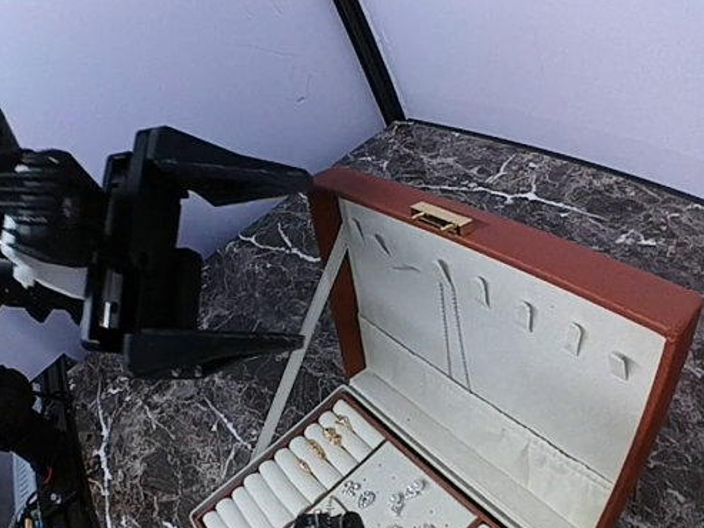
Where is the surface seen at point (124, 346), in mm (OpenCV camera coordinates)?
(-100, 36, 198)

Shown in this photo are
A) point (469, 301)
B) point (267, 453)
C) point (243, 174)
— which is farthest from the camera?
point (267, 453)

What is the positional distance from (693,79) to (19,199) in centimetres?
55.8

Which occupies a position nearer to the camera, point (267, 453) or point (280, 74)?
point (267, 453)

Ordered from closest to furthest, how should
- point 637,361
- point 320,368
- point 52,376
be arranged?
point 637,361 < point 320,368 < point 52,376

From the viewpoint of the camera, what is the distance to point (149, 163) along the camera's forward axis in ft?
0.724

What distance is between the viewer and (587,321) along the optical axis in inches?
7.25

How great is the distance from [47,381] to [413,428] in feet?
2.060

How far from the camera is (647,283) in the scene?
156 millimetres

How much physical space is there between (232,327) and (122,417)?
0.592 feet

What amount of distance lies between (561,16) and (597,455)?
487 mm

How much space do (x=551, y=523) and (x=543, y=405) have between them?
8.2cm

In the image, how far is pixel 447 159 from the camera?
27.27 inches

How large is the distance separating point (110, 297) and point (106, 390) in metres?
0.458

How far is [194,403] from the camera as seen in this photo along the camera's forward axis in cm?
50.9

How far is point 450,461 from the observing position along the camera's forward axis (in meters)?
0.297

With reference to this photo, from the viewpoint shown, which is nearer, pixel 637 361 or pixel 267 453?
pixel 637 361

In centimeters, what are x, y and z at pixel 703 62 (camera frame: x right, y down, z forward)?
(35.2, -20.4, 37.6)

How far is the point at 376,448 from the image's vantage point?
32.6 cm

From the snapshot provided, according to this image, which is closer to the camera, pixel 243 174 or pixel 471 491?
pixel 243 174

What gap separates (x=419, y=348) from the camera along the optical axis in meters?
0.309

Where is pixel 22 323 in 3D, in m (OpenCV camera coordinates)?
(-0.518, 0.089, 0.645)

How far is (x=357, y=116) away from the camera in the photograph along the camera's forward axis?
873 mm
